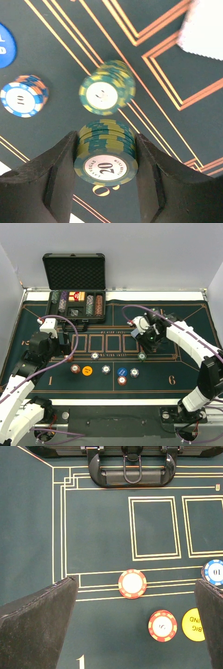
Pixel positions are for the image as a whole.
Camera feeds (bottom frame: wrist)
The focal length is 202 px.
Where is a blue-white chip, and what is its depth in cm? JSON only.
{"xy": [216, 572], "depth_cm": 31.1}
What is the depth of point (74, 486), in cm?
32.8
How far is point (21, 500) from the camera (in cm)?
31.6
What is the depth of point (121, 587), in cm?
27.1
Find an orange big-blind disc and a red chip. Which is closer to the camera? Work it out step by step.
Orange big-blind disc: pixel (191, 625), depth ≈ 30.7 cm
Red chip: pixel (133, 583), depth ≈ 27.6 cm
Depths: 27.6 < 30.7
Closer: red chip
